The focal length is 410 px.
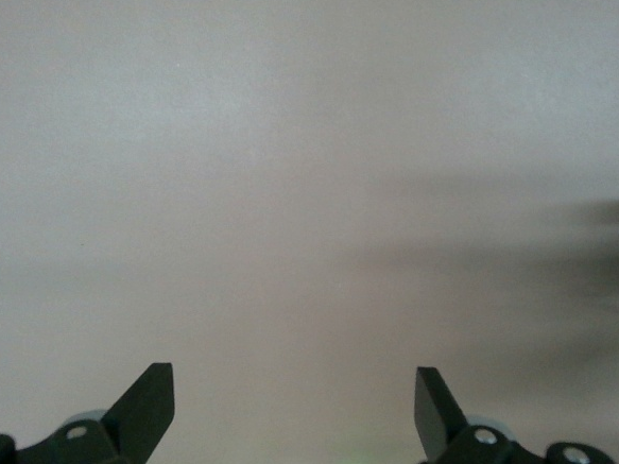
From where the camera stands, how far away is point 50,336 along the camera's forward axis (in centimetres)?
58.4

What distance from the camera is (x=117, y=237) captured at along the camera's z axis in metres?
0.551

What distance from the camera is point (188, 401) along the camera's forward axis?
0.598m

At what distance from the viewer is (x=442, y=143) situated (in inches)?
20.17

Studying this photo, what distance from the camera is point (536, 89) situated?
49.5cm

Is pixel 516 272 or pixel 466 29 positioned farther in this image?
pixel 516 272

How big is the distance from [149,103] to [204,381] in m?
0.385

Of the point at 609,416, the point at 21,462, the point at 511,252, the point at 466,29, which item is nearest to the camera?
the point at 21,462

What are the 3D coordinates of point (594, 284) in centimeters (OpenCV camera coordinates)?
(38.5, 7.0, 54.1)

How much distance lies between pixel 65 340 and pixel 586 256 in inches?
28.59

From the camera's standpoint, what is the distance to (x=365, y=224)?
21.12 inches

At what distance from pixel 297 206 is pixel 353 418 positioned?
0.321 meters

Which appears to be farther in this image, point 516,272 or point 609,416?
point 609,416

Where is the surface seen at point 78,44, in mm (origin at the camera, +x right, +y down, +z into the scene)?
(-280, -228, 503)

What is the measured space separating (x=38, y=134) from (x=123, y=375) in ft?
1.131

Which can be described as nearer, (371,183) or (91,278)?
(371,183)

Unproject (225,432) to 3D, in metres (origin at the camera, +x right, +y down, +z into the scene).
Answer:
(-0.124, 0.297, 0.607)

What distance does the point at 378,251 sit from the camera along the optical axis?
0.543m

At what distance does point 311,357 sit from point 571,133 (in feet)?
1.472

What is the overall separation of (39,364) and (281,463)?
1.247 feet

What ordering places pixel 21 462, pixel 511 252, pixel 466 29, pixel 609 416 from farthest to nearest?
pixel 609 416 > pixel 511 252 > pixel 466 29 > pixel 21 462

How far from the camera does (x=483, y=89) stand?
0.497 metres

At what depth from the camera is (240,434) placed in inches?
23.87
